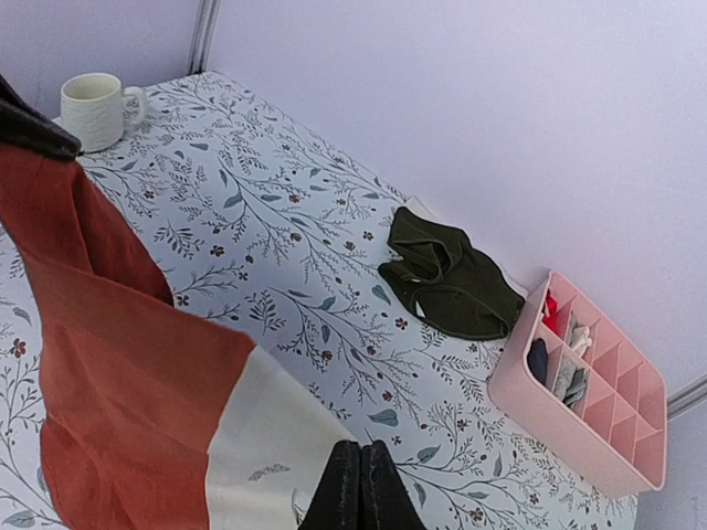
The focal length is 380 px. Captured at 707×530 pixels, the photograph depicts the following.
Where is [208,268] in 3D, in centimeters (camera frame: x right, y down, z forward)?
(-16.4, 0.7, 39.6)

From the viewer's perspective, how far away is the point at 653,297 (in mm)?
467

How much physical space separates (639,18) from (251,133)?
2.001 ft

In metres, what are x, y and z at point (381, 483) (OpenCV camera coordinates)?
(0.005, 0.046, 0.070)

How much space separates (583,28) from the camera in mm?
359

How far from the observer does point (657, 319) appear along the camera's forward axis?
47.6cm

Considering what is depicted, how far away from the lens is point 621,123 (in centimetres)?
39.3

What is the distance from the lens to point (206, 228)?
431 millimetres

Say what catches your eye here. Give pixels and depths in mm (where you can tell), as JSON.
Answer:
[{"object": "white mug", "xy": [97, 108], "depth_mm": 390}, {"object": "pink tray", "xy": [587, 424]}, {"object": "dark olive underwear", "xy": [447, 276]}, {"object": "whitish underwear", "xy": [276, 442]}]

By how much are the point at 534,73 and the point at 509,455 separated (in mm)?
491

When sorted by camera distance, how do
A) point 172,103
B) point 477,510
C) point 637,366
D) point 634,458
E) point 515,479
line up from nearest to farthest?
point 477,510, point 515,479, point 634,458, point 637,366, point 172,103

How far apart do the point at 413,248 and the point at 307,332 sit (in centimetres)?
20.2

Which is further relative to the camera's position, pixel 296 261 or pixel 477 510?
pixel 296 261

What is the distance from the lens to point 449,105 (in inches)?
20.22

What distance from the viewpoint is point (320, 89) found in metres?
0.61

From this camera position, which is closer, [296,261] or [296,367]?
[296,367]

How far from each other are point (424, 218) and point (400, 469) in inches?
15.57

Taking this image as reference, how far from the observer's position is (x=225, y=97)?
0.64m
